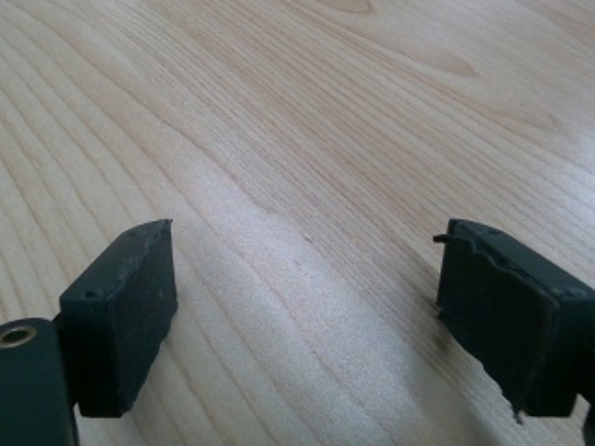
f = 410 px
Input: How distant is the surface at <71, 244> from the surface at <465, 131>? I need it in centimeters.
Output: 12.8cm.
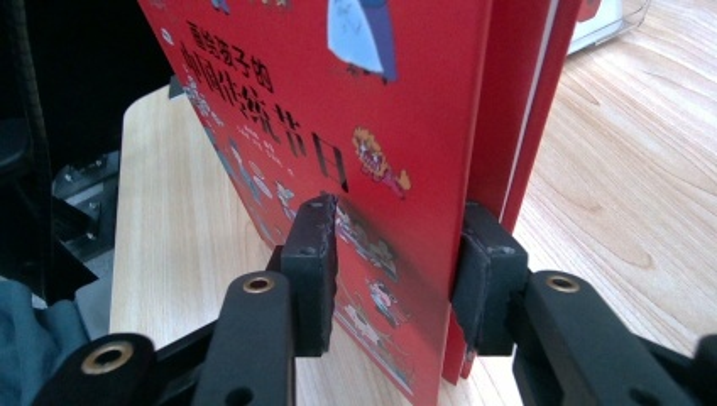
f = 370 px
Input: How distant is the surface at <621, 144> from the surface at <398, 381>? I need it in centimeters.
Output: 21.8cm.
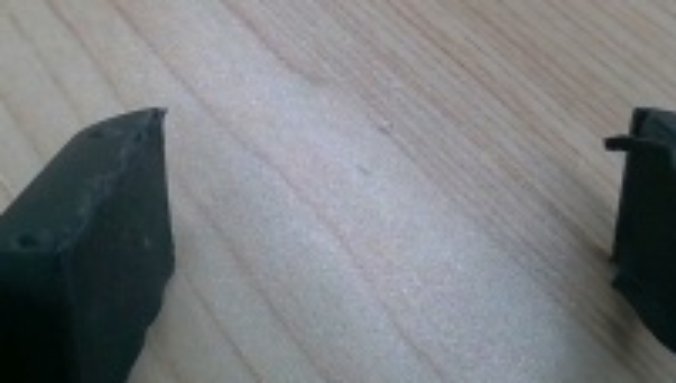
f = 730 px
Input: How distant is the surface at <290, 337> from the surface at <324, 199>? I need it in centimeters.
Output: 2.1cm.
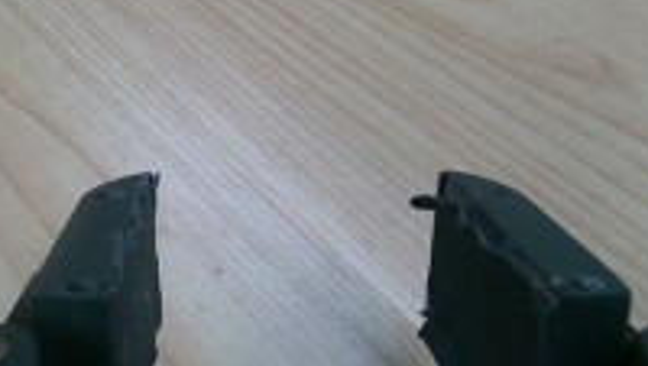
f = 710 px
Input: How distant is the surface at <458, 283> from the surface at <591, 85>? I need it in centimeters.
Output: 8.4cm.
